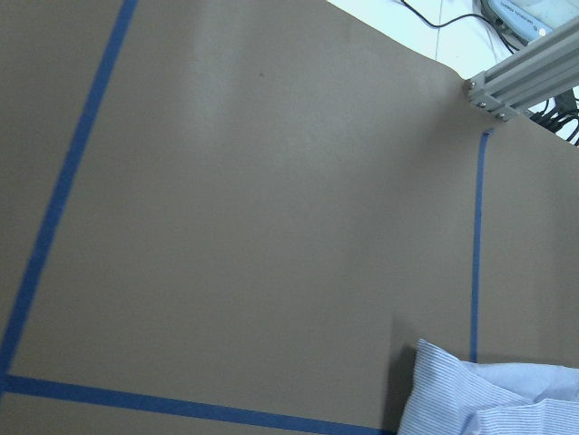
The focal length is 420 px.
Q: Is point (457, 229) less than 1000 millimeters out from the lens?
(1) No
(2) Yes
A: (2) Yes
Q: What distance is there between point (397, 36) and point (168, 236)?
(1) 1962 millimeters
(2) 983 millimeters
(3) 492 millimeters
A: (3) 492 millimeters
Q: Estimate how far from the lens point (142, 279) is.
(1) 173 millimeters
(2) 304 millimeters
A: (2) 304 millimeters
